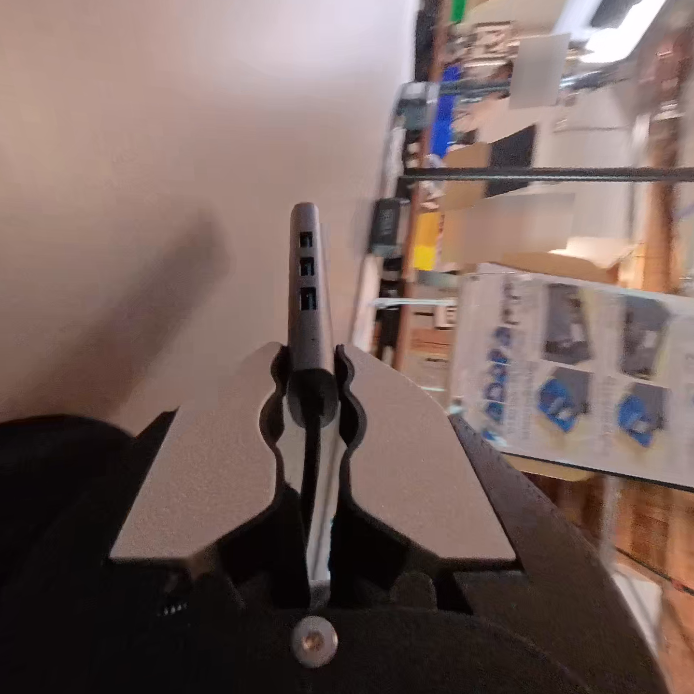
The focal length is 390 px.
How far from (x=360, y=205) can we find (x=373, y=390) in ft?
1.469

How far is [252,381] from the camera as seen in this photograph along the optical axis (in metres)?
0.104

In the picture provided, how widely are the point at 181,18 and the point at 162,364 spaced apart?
122 millimetres

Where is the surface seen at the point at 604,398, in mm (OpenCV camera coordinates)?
(373, 81, 607)

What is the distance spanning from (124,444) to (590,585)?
0.114 metres

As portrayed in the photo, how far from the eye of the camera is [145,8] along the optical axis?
12.2 cm

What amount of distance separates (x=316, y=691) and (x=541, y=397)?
24.47 inches

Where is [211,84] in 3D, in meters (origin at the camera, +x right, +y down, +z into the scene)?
(-0.056, -0.105, 0.161)

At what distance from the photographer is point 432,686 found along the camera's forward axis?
44 mm

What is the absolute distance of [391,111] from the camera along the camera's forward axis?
26.36 inches

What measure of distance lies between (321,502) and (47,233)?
0.493 metres

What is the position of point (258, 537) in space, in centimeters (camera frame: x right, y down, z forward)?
(-1.6, 3.5, 6.6)

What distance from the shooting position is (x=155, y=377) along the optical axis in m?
0.142

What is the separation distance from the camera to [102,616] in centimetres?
5.0

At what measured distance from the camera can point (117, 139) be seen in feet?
0.378

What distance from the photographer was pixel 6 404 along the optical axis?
0.284 ft

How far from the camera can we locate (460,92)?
88.1cm

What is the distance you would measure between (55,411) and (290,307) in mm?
77
